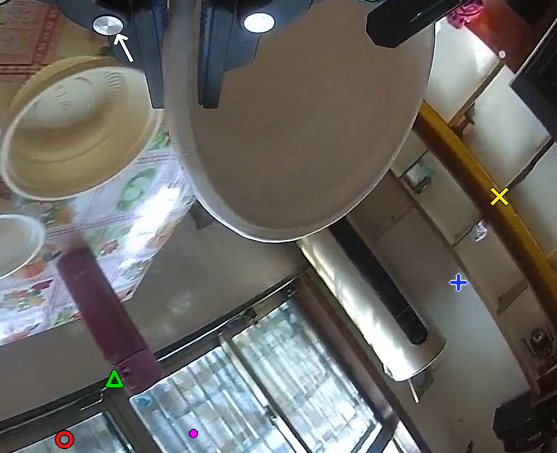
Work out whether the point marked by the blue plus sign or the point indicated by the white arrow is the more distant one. point marked by the blue plus sign
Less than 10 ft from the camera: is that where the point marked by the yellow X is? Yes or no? yes
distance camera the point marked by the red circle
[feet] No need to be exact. 4
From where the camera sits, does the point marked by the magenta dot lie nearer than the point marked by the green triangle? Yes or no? no
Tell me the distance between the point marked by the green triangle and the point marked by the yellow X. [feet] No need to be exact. 7
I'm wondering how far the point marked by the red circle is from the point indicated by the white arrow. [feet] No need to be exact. 5
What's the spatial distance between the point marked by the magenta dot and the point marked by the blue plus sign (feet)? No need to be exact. 5
